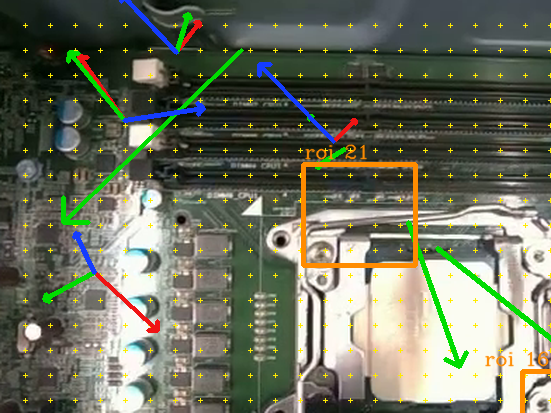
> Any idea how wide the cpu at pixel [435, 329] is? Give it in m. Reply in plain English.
0.047 metres, roughly.
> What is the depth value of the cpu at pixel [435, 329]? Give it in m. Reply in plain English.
Its depth is about 0.174 metres.
